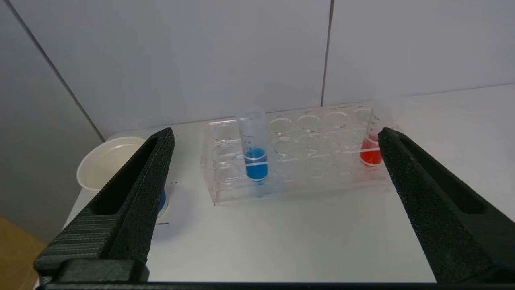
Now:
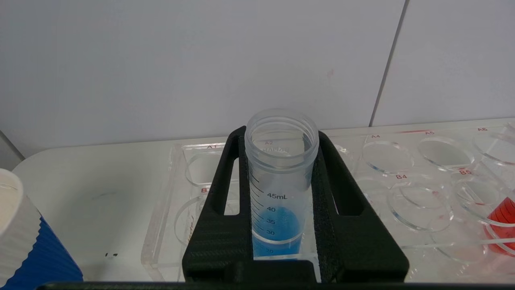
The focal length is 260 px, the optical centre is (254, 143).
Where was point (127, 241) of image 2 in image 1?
[179, 178]
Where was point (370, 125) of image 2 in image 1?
[321, 105]
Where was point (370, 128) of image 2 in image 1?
[319, 107]
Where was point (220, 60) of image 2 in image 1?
[223, 72]
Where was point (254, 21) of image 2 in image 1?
[242, 49]
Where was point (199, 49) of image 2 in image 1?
[210, 66]
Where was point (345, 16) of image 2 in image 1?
[294, 43]
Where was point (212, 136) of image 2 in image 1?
[220, 118]
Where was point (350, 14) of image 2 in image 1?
[297, 42]
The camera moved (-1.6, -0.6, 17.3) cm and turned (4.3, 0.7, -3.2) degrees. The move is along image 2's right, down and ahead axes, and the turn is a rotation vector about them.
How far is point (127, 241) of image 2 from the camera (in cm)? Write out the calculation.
In image 1: (179, 178)
Lens distortion: small
Corrected for the turn = (179, 178) rotated by (-4.3, -0.7, 3.2) degrees = (172, 194)
Disparity in y = 194 − 241 = -47 px
Pixels from centre = 194 − 143 = 51 px
Depth = (focal length × move down − pixels from centre × move ahead) ÷ disparity = (260 × (-0.6) − 51 × 17.3) ÷ (-47) = (-156 − 882.3) ÷ (-47) = -1038.3 ÷ (-47) = 22.1 cm
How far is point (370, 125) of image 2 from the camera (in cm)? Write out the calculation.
In image 1: (321, 105)
Lens distortion: small
Corrected for the turn = (321, 105) rotated by (-4.3, -0.7, 3.2) degrees = (319, 128)
Disparity in x = 319 − 370 = -51 px
Pixels from centre = 319 − 254 = 65 px
Depth = (focal length × move right − pixels from centre × move ahead) ÷ disparity = (260 × (-1.6) − 65 × 17.3) ÷ (-51) = (-416 − 1124.5) ÷ (-51) = -1540.5 ÷ (-51) = 30.2 cm
